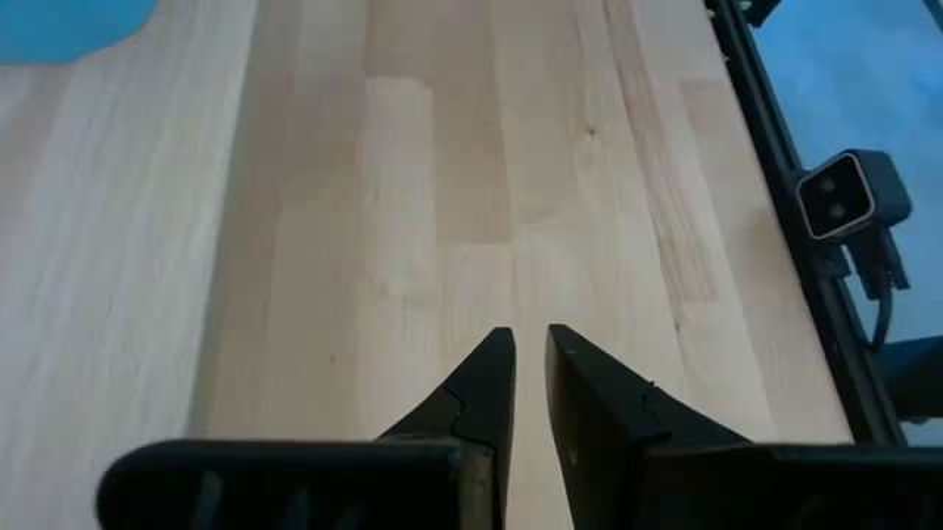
(1) Along the direction of approach, how far does the light-blue mug located at x=53, y=30 lie ahead of the tips? (in centimeters)
Solution: roughly 5.8 cm
(2) Which way and how far, horizontally and vertically, to line the fingers up with the light-blue mug located at x=53, y=30? (in centimeters)
Solution: left 13.5 cm; up 7.4 cm
